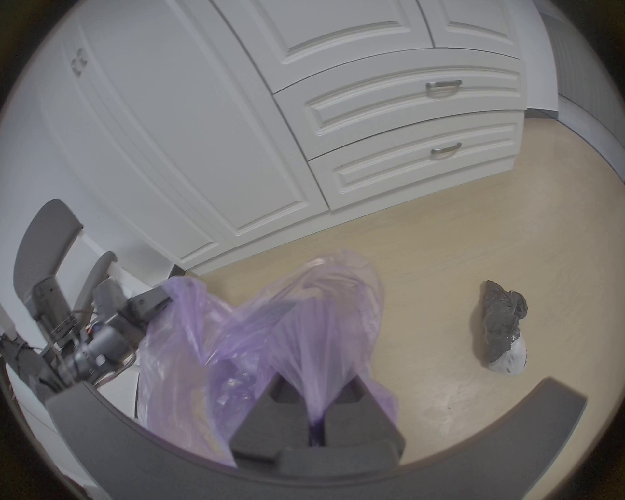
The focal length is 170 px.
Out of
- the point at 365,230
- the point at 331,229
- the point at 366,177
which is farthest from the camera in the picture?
the point at 331,229

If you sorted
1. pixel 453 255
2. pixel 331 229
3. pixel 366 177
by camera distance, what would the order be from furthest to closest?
pixel 331 229 → pixel 366 177 → pixel 453 255

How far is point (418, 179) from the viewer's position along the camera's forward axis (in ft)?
1.488

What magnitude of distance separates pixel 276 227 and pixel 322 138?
1.079 ft

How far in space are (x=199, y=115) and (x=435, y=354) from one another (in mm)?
750

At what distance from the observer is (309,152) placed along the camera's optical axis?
391mm

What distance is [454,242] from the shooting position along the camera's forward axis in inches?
14.93

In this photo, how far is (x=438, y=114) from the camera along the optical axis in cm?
29.3

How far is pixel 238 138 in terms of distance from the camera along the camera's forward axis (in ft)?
1.147

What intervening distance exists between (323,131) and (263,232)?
0.388m

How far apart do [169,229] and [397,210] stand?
2.841ft

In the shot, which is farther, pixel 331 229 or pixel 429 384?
pixel 331 229

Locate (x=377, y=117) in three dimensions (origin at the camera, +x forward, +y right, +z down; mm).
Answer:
(322, 154, -315)

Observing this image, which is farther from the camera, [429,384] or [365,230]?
[365,230]

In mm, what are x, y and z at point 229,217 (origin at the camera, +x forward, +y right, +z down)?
(540, -283, -112)

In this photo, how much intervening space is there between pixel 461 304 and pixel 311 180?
19.31 inches

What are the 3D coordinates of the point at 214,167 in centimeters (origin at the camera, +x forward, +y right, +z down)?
(39.7, -27.0, -23.0)

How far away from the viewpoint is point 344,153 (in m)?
0.397

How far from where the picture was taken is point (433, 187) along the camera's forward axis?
0.481 m

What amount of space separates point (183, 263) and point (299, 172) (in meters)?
0.719

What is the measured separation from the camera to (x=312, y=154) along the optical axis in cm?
39.6

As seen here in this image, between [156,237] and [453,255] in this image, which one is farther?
[156,237]

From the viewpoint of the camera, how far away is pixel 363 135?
35.9 centimetres
